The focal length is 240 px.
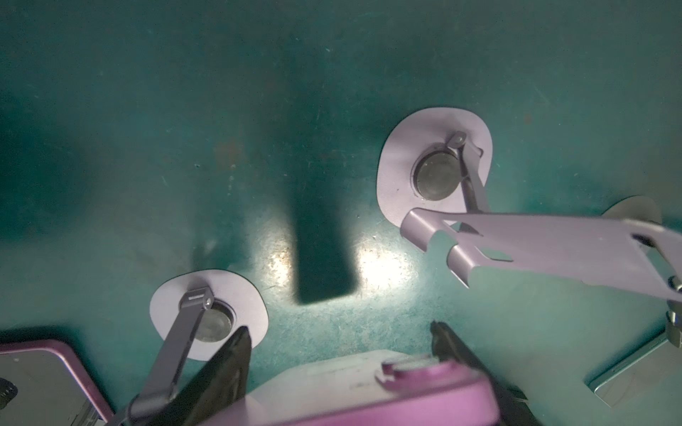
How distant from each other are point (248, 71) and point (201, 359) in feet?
0.694

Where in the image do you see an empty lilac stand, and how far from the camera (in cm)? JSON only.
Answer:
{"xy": [546, 251], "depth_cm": 9.0}

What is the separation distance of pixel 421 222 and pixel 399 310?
119 millimetres

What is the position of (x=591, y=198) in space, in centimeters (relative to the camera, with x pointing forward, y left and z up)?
(19.5, -20.9, 0.5)

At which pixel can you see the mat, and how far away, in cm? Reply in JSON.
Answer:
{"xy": [147, 129], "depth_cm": 13.4}

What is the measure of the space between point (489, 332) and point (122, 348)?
32.4 cm

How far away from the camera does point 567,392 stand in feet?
0.986

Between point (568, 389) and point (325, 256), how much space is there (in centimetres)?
36.9

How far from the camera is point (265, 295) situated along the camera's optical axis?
7.32 inches

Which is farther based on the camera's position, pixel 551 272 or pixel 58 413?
pixel 58 413

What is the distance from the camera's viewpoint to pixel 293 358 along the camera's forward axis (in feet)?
0.703

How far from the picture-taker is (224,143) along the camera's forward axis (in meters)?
0.143

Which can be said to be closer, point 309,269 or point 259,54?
point 259,54

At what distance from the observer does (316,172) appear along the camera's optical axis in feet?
0.513

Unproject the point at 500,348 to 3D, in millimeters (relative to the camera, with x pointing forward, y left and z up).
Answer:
(251, -172, -141)

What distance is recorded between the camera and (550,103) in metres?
0.161

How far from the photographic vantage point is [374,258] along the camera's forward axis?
18.7cm

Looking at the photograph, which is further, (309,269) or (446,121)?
(309,269)

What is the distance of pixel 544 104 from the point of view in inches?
6.33
